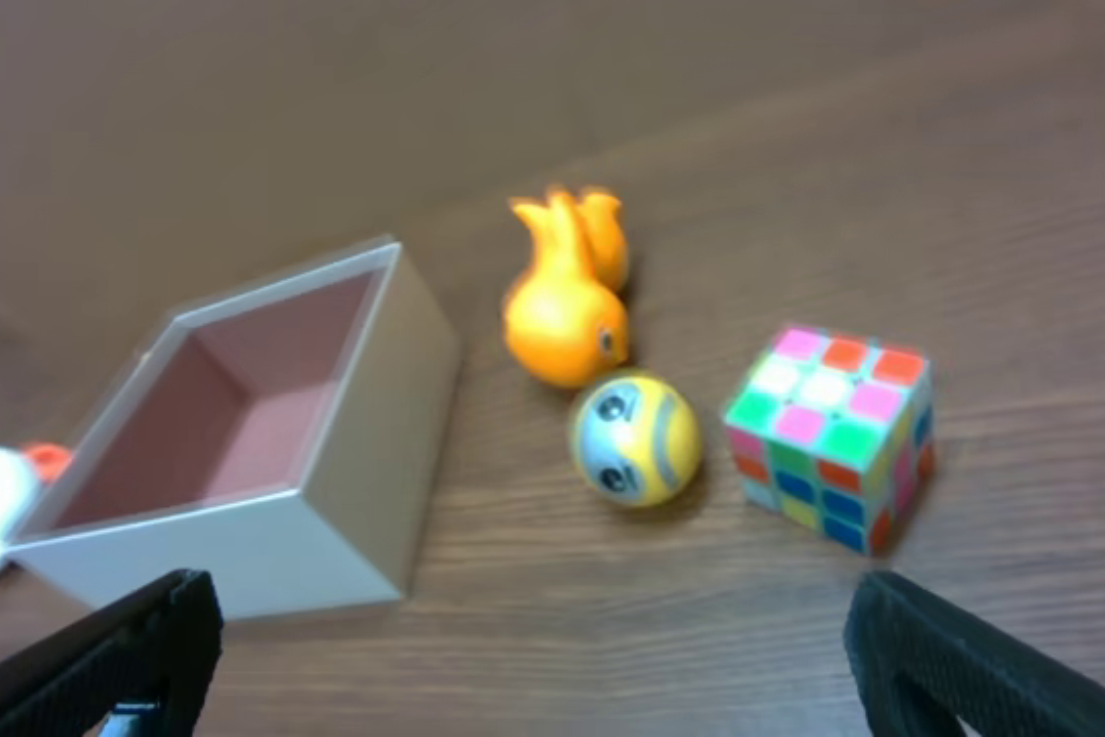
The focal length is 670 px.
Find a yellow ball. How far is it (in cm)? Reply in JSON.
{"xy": [637, 443], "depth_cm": 27.7}
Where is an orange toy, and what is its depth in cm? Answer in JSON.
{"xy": [563, 310], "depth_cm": 35.6}
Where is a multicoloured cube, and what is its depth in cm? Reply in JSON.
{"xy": [827, 412], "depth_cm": 24.2}
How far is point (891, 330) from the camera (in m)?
0.328
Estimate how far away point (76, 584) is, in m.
0.355
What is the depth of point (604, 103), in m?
0.585
